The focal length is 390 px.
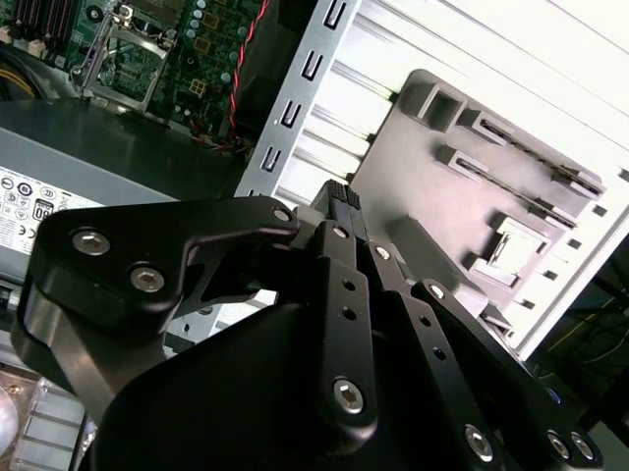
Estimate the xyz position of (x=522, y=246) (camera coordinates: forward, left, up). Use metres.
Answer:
(0.375, -0.203, -0.013)

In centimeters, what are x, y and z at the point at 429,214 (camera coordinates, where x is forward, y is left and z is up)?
(37.2, -11.2, 1.8)

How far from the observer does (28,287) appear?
2.87 inches

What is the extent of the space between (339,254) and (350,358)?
0.04m

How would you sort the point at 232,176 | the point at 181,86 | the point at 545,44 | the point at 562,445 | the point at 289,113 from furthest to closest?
the point at 545,44 > the point at 181,86 > the point at 232,176 > the point at 289,113 > the point at 562,445

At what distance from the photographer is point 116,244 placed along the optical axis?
0.08 metres

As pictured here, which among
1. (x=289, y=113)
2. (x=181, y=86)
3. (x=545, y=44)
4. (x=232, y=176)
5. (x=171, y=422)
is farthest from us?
(x=545, y=44)

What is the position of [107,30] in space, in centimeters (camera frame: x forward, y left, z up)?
(28.5, 15.3, 15.1)

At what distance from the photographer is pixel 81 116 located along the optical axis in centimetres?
25.0

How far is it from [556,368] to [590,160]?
56.40 inches

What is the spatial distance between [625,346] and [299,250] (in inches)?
73.28

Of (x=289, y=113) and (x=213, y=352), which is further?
(x=289, y=113)

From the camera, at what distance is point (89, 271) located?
6.7 centimetres

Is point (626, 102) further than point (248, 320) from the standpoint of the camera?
Yes

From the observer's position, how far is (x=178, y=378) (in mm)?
62

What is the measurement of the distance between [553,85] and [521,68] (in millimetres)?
36

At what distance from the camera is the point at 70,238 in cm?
7.2

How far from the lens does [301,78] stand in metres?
0.17

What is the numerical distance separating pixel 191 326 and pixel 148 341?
0.469ft

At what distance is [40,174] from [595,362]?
6.126 ft

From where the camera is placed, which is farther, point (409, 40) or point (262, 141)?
point (409, 40)

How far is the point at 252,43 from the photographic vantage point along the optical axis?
6.70 inches

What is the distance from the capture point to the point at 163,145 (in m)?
0.27
